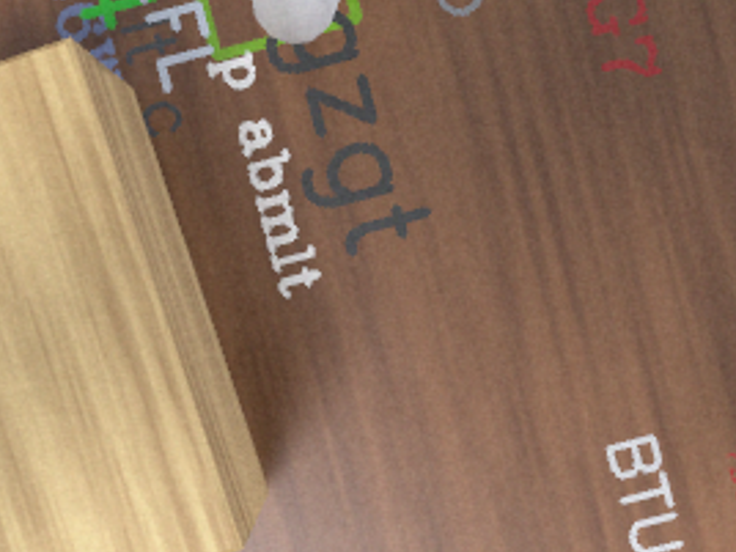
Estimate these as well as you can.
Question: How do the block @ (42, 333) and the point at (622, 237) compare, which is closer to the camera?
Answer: The block @ (42, 333)

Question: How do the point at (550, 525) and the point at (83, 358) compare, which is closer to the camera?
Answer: The point at (83, 358)

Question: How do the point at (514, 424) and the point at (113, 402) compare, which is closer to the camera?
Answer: The point at (113, 402)

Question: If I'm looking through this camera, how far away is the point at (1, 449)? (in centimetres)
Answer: 17.0 centimeters

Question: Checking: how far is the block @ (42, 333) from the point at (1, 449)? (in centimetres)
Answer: 1.5 centimeters

